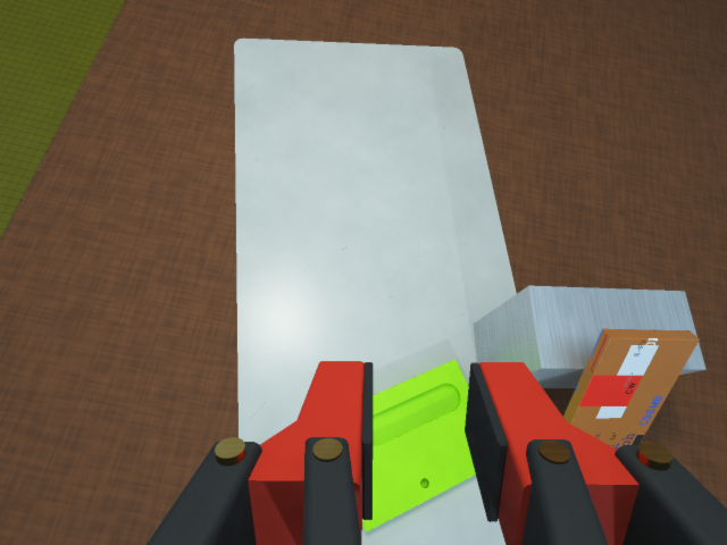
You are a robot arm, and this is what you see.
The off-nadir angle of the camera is 22 degrees.
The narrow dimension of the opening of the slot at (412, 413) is 21 mm.
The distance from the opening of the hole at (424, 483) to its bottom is 6 mm.
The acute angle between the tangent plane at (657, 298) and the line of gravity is 90 degrees.
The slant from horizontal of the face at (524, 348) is 90 degrees.
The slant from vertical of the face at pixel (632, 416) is 39 degrees.
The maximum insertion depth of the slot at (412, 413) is 5 mm.
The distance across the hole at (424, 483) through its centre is 7 mm.
